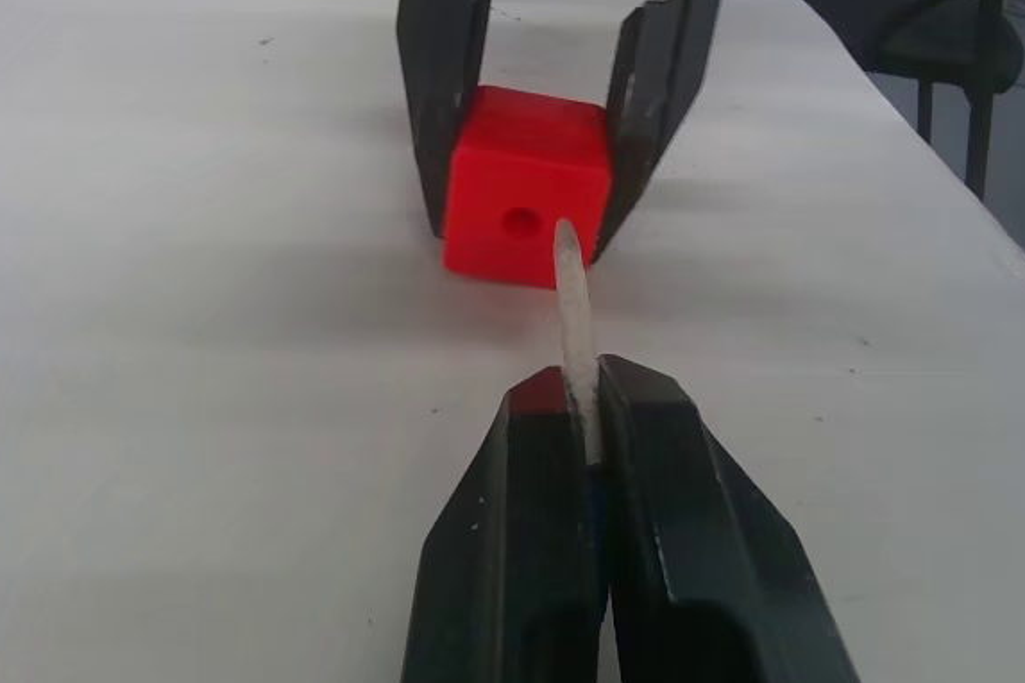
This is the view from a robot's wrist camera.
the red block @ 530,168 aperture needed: 27 mm
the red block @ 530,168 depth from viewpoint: 117 mm
